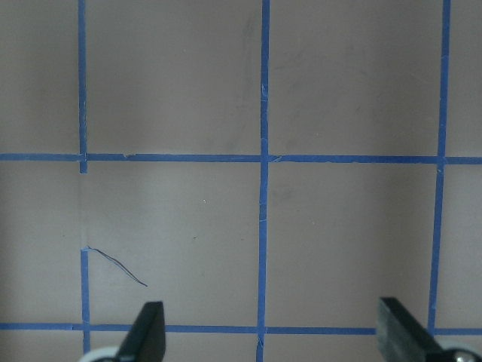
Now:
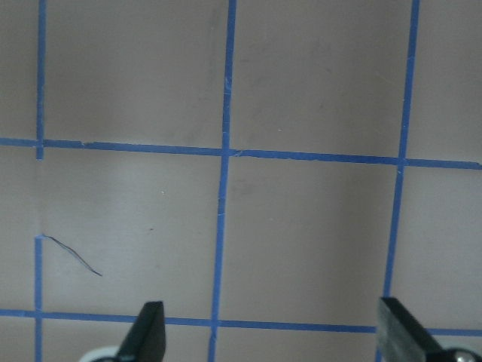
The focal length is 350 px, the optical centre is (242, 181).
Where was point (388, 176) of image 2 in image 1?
[429, 175]
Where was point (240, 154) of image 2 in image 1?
[279, 159]
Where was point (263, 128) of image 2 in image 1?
[301, 133]
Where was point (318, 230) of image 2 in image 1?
[360, 232]
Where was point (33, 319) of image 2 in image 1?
[81, 332]
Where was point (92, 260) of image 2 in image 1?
[136, 271]
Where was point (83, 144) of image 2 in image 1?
[125, 156]
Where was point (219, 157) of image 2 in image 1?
[259, 164]
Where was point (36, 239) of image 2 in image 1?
[82, 251]
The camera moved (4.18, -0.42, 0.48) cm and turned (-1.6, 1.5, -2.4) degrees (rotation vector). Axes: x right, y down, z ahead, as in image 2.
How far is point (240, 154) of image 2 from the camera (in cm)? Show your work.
In image 1: (279, 159)
Lens distortion: small
Without the rotation = (279, 159) rotated by (1.6, -1.5, 2.4) degrees = (271, 151)
Shift in x = 271 - 240 = 31 px
Pixels from centre = 271 - 242 = 29 px
Depth = (focal length * move right - pixels from centre * move ahead) / shift = (350 * 4.18 - 29 * 0.48) / 31 = (1463 - 13.92) / 31 = 1449.08 / 31 = 46.7 cm
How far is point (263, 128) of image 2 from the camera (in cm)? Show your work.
In image 1: (301, 133)
Lens distortion: small
Without the rotation = (301, 133) rotated by (1.6, -1.5, 2.4) degrees = (294, 126)
Shift in x = 294 - 263 = 31 px
Pixels from centre = 294 - 242 = 52 px
Depth = (focal length * move right - pixels from centre * move ahead) / shift = (350 * 4.18 - 52 * 0.48) / 31 = (1463 - 24.96) / 31 = 1438.04 / 31 = 46.4 cm
